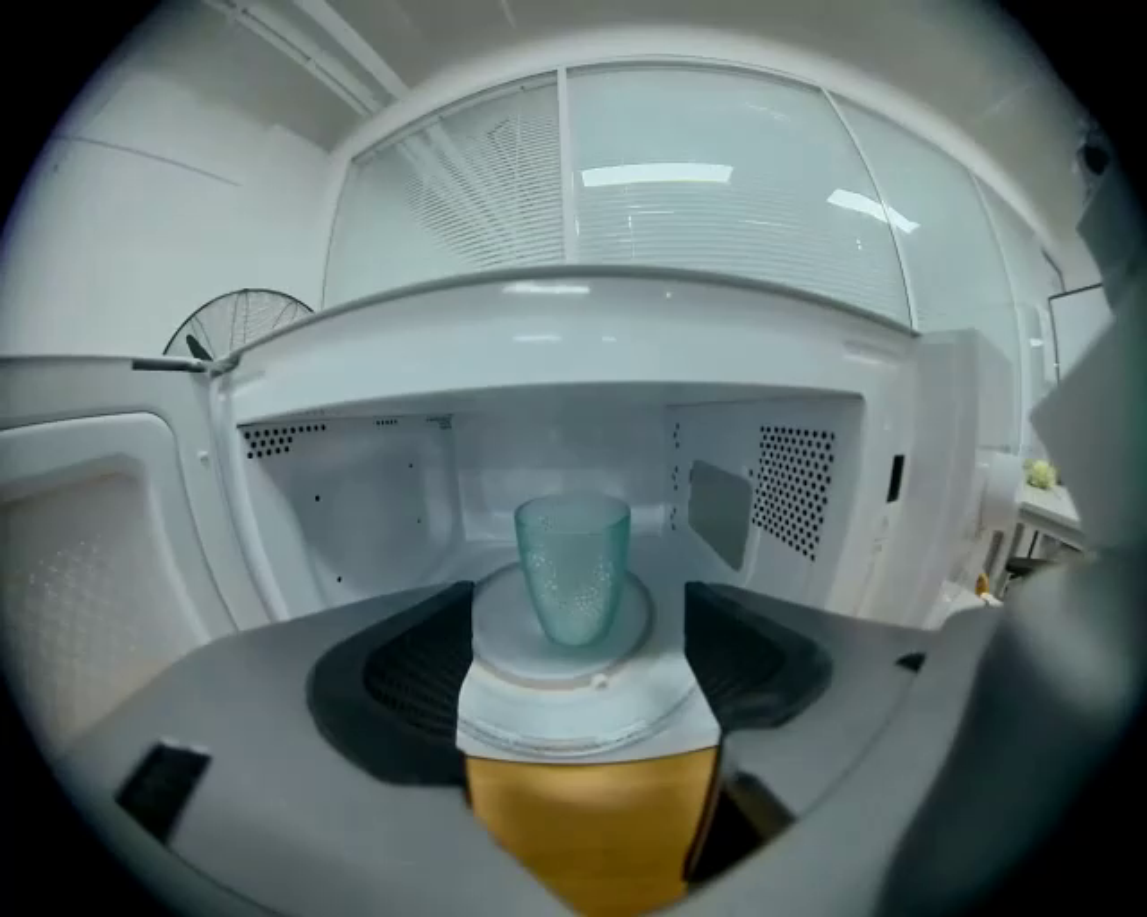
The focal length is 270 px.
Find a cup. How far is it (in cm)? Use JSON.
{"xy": [574, 572], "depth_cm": 15.5}
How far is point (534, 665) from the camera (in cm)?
16.2
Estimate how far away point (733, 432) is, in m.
0.186
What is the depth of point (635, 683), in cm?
14.6
